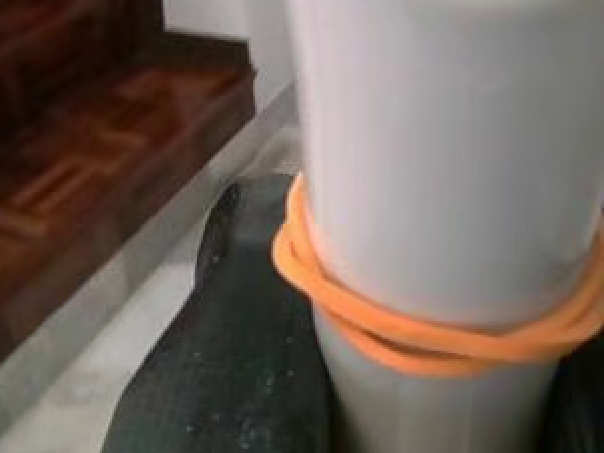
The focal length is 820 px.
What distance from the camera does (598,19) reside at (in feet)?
0.21

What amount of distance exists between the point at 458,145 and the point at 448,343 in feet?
0.06

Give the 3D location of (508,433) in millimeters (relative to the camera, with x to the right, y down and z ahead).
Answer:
(17, 17, 69)

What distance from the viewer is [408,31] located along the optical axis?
0.07 m

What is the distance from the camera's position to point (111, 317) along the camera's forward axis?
48.10 inches

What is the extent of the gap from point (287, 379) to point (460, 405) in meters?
0.01

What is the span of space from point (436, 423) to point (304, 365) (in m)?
0.01

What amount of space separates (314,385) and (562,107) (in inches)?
1.27

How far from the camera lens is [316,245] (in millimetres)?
61

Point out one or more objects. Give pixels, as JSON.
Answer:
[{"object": "broom handle", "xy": [438, 81]}, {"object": "orange rubber band", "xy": [442, 337]}]

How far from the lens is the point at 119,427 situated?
0.226 ft

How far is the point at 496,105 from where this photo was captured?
6.9cm

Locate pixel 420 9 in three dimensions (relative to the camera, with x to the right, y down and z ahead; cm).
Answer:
(1.0, -1.8, 6.5)

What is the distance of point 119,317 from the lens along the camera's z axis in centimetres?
122.7

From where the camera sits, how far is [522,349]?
0.199 feet
